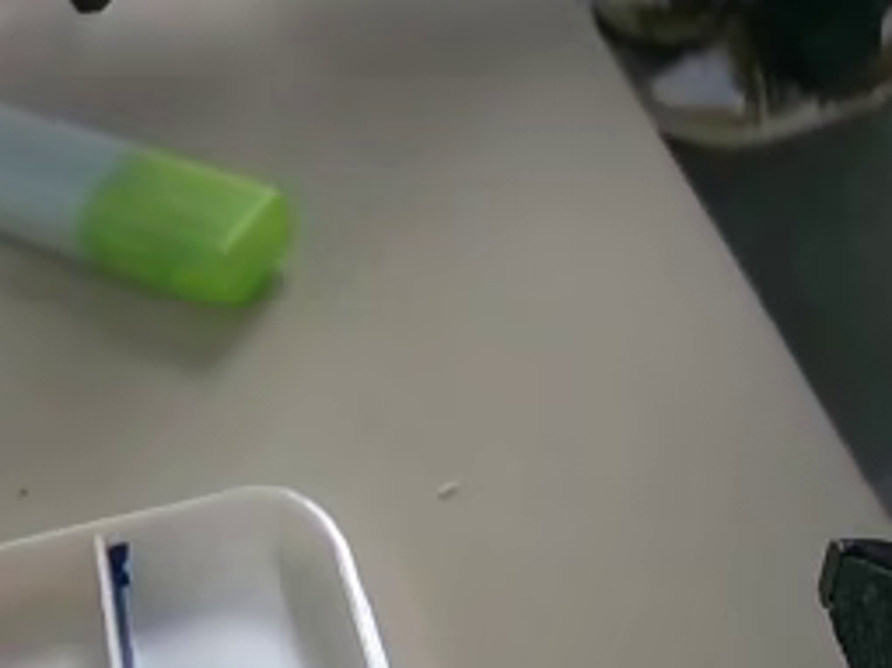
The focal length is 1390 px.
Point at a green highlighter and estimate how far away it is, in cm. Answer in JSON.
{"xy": [197, 232], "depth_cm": 25.3}
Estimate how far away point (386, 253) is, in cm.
26.2
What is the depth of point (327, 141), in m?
0.286
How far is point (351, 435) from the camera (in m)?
0.235
